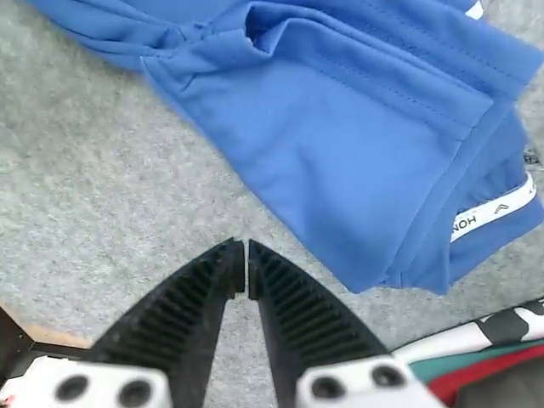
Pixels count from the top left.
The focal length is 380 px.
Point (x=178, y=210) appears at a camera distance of 0.202 m.
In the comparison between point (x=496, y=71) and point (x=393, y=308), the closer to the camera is point (x=496, y=71).
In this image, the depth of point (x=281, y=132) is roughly 0.175 m.
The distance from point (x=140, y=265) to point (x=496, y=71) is 0.197 m.
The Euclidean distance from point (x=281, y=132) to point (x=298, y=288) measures 0.087 m.
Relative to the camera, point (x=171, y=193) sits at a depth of 0.198 m.
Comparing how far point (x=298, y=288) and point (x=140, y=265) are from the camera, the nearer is point (x=298, y=288).
